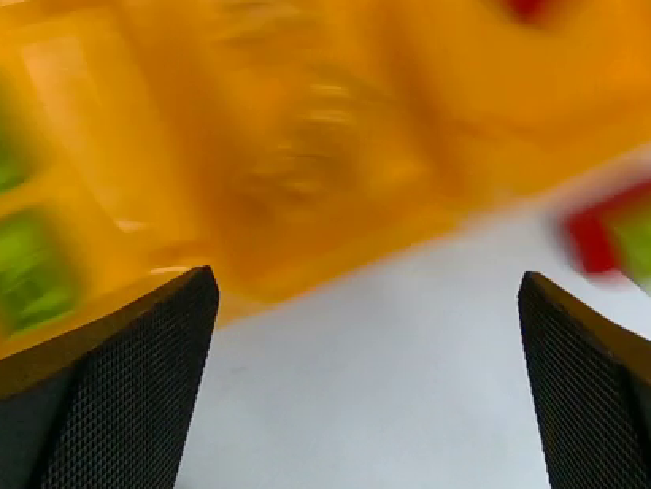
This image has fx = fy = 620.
**is the point at (531, 142) more distant from the lens than the point at (512, 261)**
No

**Need depth of the point at (83, 100) from the camera. (Unit: inches)**
8.1 in, roughly.

**depth check: the point at (475, 113) beyond the point at (543, 478)?**
No

**i need the depth for the point at (400, 313)
(Unit: inches)**
Somewhere near 13.1 in.

**How far is the point at (400, 313) located from the point at (543, 478) in inches?**
Straight line: 6.1 in.

**is the camera less than 7.4 in away from the point at (643, 321)**
No

**Taking depth into account, what's the distance between the point at (512, 261) and the point at (531, 142) in inches?**
3.1 in or so.

